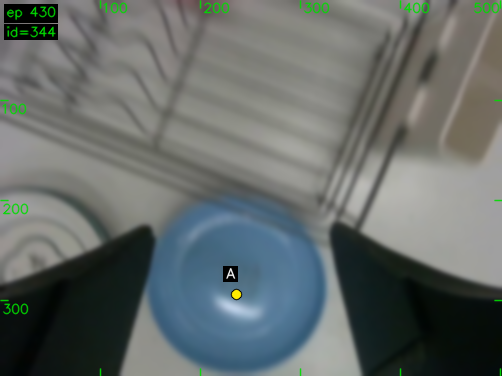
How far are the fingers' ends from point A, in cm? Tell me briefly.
Around 23cm, I'd say.

